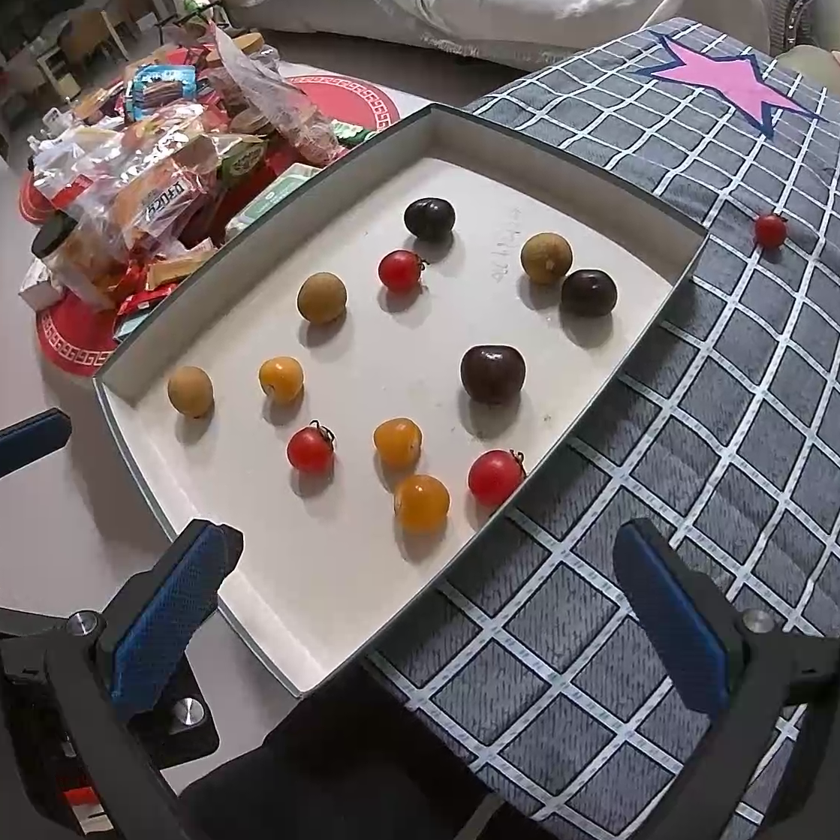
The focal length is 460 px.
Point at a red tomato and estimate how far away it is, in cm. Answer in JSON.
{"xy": [498, 471], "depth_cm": 18.0}
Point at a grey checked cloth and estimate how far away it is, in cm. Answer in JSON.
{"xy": [757, 426], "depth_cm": 18.5}
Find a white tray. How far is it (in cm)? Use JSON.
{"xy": [326, 569], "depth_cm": 19.0}
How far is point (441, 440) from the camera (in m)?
0.209
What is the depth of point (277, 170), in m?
0.618
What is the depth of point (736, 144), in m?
0.278
